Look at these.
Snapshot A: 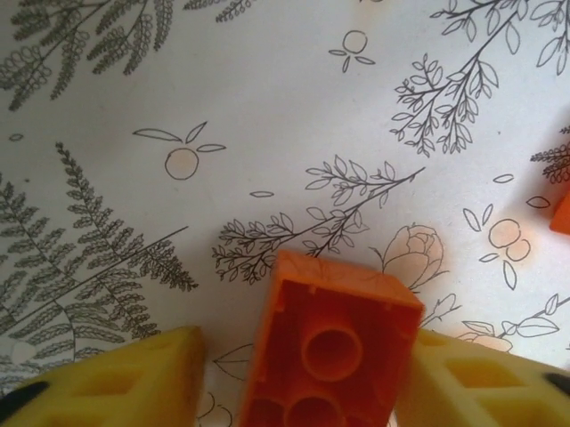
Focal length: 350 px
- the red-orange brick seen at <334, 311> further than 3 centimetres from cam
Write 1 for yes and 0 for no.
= 1
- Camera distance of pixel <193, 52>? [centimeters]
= 8.3
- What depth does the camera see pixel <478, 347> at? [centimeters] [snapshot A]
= 7.5
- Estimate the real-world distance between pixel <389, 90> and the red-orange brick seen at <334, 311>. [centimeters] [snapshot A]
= 5.6
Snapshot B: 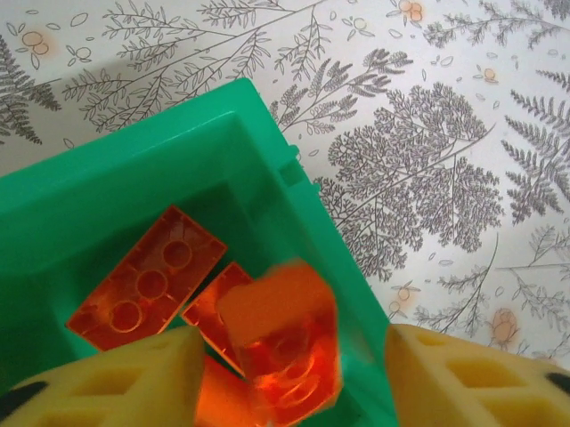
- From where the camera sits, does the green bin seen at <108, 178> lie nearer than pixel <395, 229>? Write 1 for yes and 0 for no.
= 1
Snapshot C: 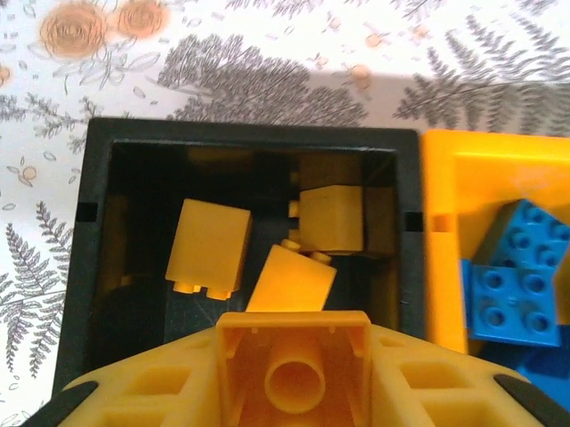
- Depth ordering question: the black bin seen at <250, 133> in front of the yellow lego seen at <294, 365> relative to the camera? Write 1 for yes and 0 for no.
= 0
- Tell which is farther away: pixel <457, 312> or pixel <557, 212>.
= pixel <557, 212>
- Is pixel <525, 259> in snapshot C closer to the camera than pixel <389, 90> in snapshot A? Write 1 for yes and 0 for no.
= 0
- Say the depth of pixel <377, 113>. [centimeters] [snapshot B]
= 20.8
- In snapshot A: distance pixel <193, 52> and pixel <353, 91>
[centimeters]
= 4.0
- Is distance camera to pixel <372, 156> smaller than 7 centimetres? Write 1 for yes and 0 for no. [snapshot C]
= 0
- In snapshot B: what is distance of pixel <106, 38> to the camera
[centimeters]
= 18.1
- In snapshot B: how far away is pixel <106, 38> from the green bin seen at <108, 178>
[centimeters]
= 12.2
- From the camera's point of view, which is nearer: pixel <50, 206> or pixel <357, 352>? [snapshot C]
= pixel <357, 352>
